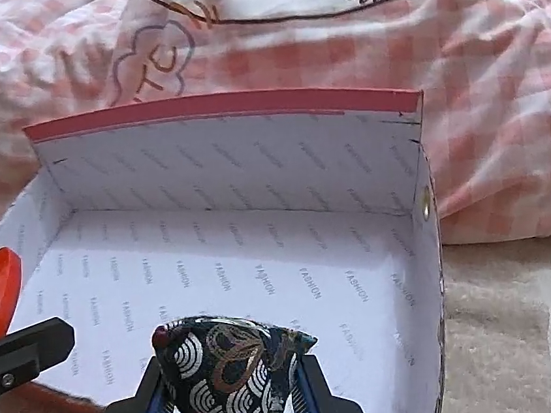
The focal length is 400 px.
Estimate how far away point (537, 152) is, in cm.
18.1
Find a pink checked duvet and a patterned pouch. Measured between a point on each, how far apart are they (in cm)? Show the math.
Pink checked duvet: at (469, 15), depth ≈ 18.5 cm
Patterned pouch: at (229, 372), depth ≈ 9.2 cm
Difference across the image ≈ 23.4 cm
Depth difference = 18.5 - 9.2 = 9.3 cm
Distance = sqrt(difference across the image^2 + depth difference^2) = sqrt(23.4^2 + 9.3^2) = 25.2 cm
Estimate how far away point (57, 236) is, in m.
0.313
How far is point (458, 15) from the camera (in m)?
0.188
